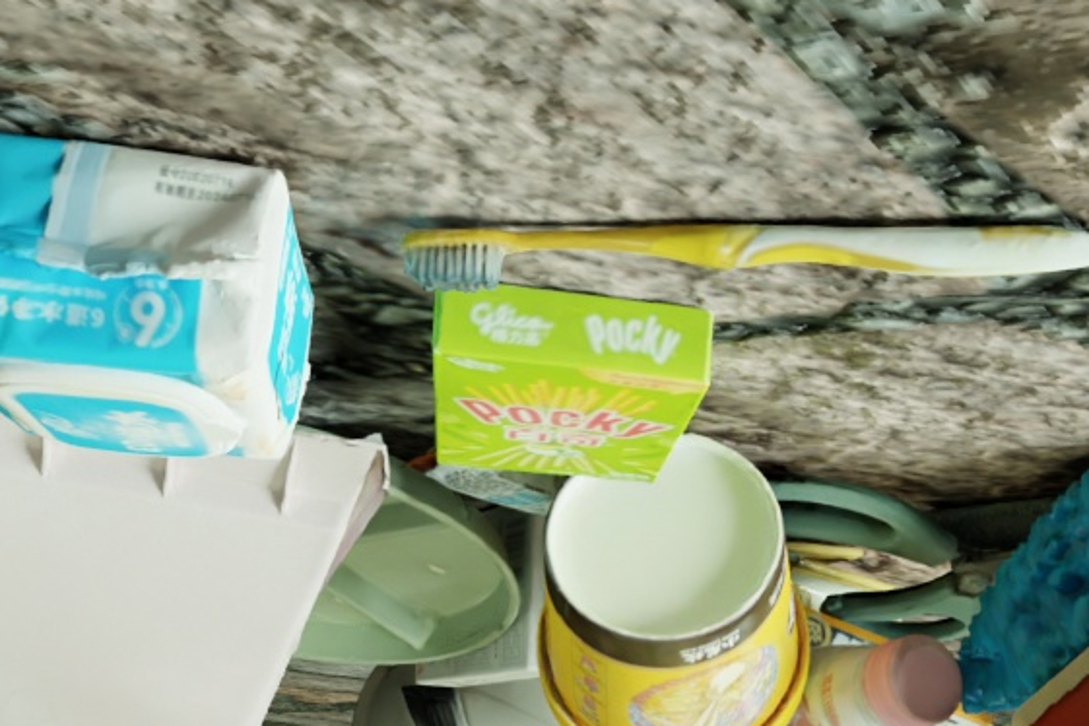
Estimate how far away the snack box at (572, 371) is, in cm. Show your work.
Opposite edges: (432, 364), (708, 387)
Actual size ≈ 9.5 cm
Size in the image = √((708 - 432)² + (387 - 364)²) = 277 px
Focal length ≈ 1780 px
Distance = focal length × actual size / size in the image = 1780 × 9.5 / 277 = 61.0 cm
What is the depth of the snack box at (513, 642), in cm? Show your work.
Opposite edges: (504, 522), (504, 683)
Actual size ≈ 8.3 cm
Size in the image = 683 - 522 = 161 px
Distance = focal length × actual size / size in the image = 1780 × 8.3 / 161 = 91.8 cm
